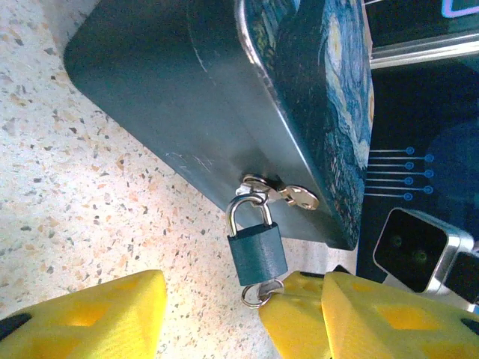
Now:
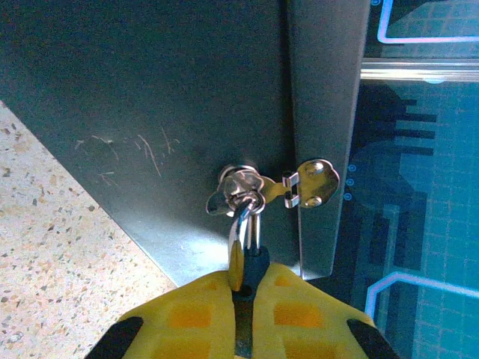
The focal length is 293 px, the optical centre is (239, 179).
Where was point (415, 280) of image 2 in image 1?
out of view
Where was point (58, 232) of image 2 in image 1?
[182, 256]
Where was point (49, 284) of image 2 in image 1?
[179, 302]
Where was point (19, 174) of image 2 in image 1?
[153, 210]
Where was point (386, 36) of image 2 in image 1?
[452, 9]
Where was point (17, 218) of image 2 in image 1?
[155, 247]
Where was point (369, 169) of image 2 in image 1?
[450, 157]
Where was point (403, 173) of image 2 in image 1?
out of view
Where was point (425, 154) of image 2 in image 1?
out of view
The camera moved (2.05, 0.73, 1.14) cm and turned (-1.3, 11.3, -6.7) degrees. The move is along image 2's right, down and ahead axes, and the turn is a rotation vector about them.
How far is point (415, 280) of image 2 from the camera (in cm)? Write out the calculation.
Same point in image 1: out of view, so can't triangulate
Depth by eye ≈ 61.2 cm
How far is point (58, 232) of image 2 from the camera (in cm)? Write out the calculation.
Same point in image 1: (182, 256)
Lens distortion: small
Corrected for the turn = (182, 256) rotated by (1.3, -11.3, 6.7) degrees = (110, 243)
Disparity in x = 110 - 58 = 52 px
Pixels from centre = 110 - 239 = -129 px
Depth = (focal length * move right - pixels from centre * move ahead) / disparity = (293 * 2.05 - (-129) * 1.14) / 52 = (600.65 - (-147.06)) / 52 = 747.71 / 52 = 14.4 cm
